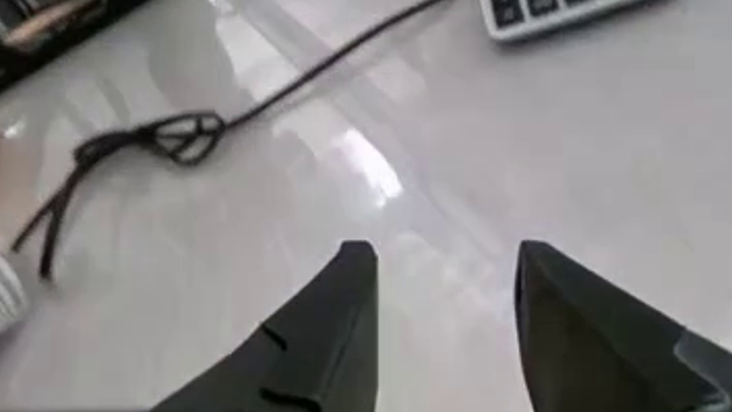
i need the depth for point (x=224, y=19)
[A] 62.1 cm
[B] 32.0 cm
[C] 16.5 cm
A
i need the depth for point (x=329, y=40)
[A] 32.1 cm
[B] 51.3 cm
B
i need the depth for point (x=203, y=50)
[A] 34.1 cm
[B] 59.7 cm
B
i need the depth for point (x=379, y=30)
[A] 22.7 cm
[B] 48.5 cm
B
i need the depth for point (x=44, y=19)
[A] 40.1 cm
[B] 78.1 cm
B
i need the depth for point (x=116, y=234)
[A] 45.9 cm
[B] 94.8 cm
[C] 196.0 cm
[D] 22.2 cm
A
